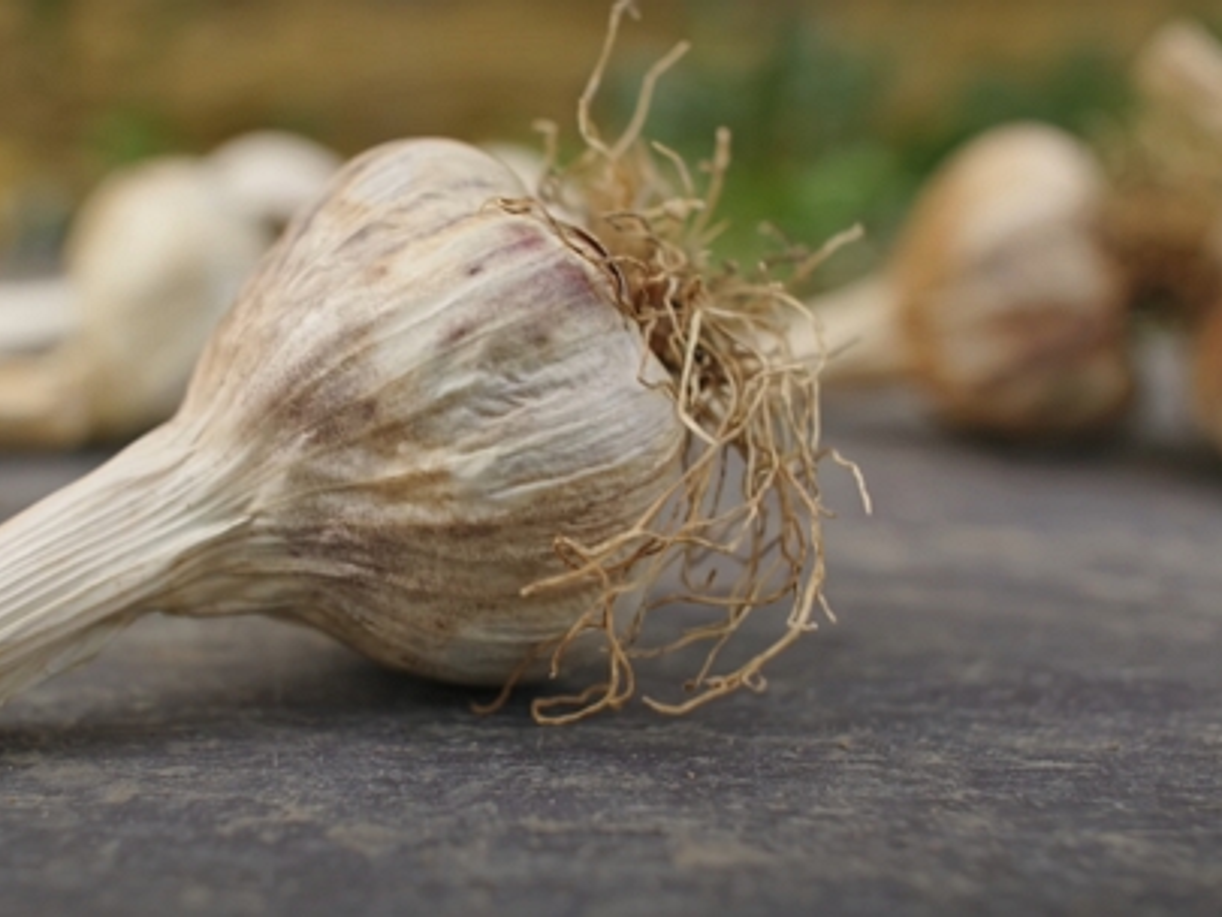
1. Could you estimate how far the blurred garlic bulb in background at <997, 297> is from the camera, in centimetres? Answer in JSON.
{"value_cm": 42.5}
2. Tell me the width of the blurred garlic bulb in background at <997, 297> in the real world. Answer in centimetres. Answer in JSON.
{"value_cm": 5.6}
